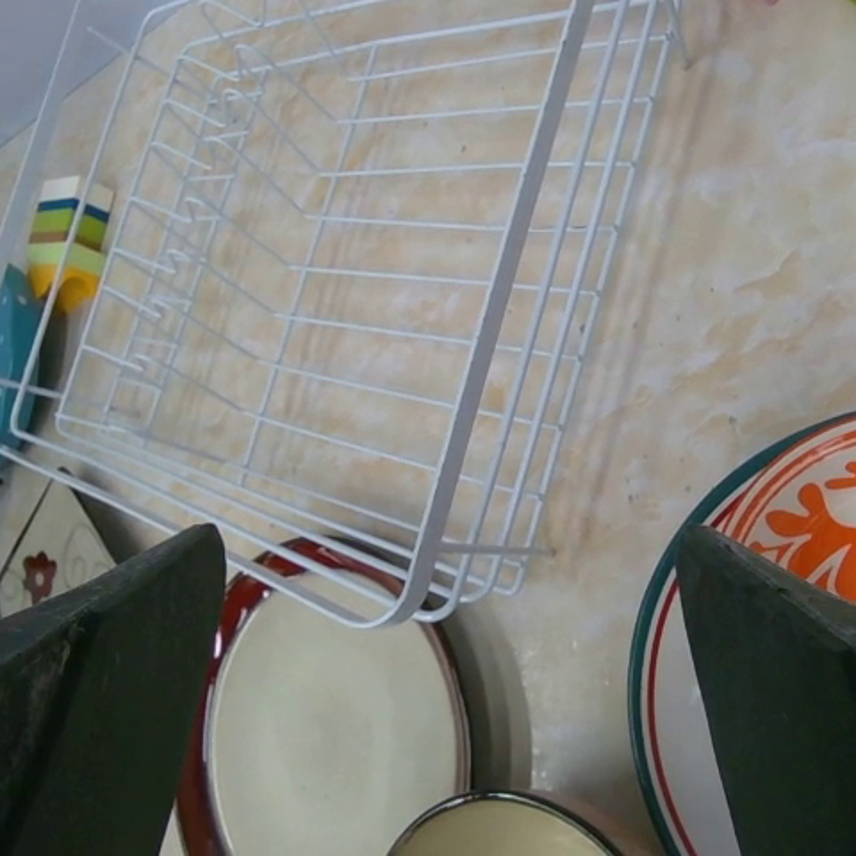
sideways move needed to align with the rack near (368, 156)?
Answer: 2.3 inches left
How much reach is still needed along the approach axis to get level with the rack?
Answer: 14.0 inches
